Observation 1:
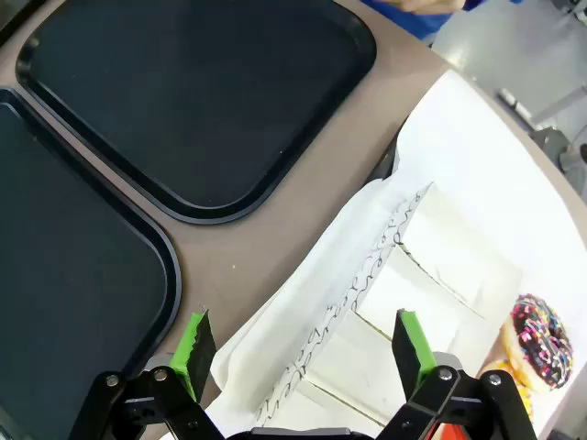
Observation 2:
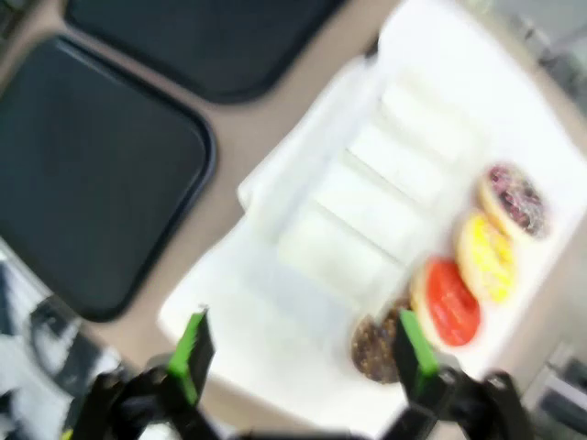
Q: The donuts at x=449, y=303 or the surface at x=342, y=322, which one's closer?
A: the donuts at x=449, y=303
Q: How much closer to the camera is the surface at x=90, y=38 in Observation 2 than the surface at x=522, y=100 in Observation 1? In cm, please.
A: 92.7 centimeters
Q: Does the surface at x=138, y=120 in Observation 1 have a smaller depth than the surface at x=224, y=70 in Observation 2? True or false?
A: true
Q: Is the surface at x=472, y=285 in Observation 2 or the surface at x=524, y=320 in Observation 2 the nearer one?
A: the surface at x=472, y=285 in Observation 2
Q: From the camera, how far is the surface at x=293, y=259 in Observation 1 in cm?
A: roughly 24.8 centimeters
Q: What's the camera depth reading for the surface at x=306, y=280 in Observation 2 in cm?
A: roughly 29.7 centimeters
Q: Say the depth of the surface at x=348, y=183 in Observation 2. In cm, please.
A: roughly 27.5 centimeters
